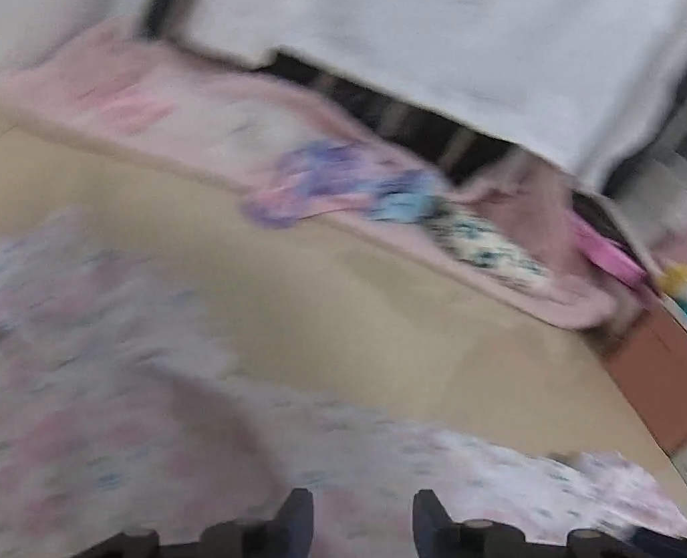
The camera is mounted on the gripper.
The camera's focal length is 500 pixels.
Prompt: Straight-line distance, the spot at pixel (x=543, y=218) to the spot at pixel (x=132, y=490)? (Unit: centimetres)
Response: approx. 76.6 centimetres

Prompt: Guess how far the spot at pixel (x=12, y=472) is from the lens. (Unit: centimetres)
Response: approx. 15.0 centimetres

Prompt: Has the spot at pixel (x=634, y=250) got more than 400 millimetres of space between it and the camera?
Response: yes

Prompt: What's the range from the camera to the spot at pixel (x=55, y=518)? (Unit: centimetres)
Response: approx. 14.5 centimetres

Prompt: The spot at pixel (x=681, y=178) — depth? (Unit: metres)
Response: approx. 0.808 metres

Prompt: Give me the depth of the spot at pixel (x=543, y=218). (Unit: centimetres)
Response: approx. 78.5 centimetres

